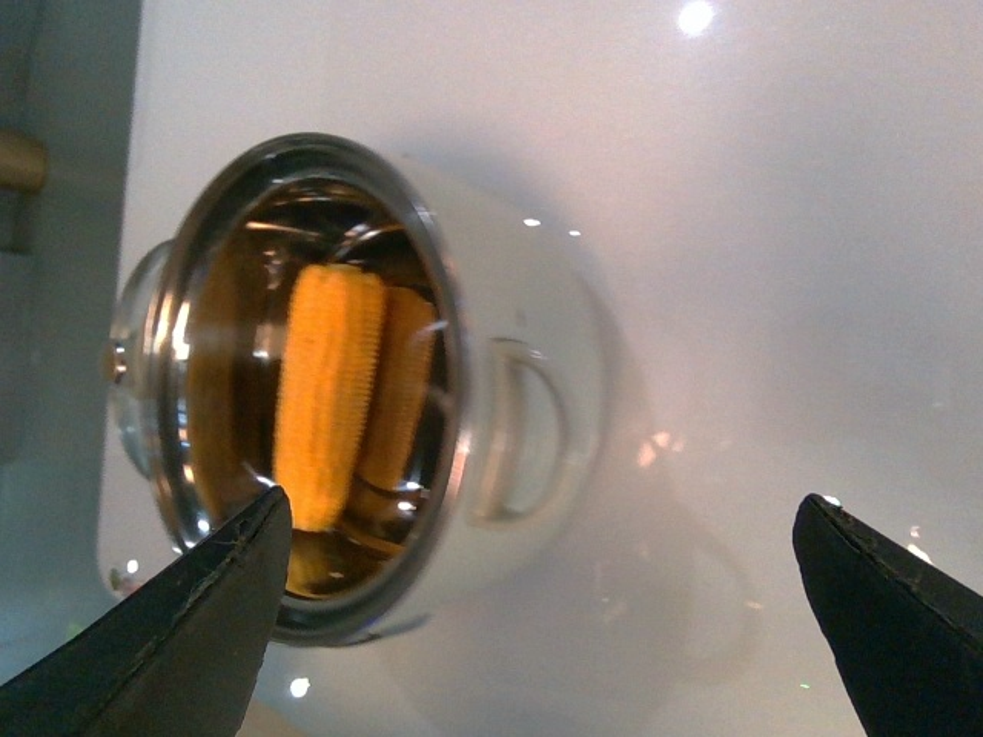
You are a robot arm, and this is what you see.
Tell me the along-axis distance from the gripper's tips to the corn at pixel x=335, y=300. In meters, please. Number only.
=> 0.203
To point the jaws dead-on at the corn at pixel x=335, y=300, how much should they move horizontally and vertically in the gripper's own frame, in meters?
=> left by 0.085 and down by 0.049
